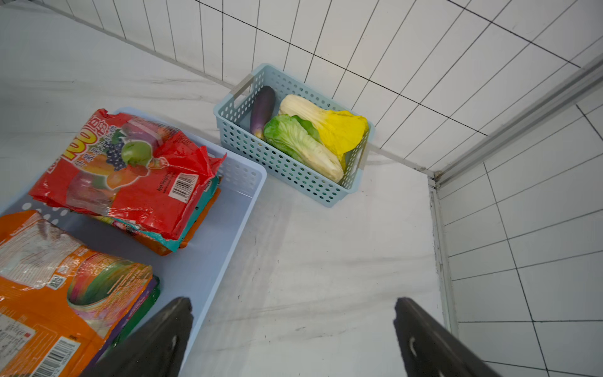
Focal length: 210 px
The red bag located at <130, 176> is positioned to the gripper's left.
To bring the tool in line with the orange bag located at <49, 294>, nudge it left.
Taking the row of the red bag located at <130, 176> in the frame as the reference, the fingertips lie below it.
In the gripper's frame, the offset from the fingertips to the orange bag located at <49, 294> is 0.243 m to the left, 0.093 m down and 0.078 m forward.
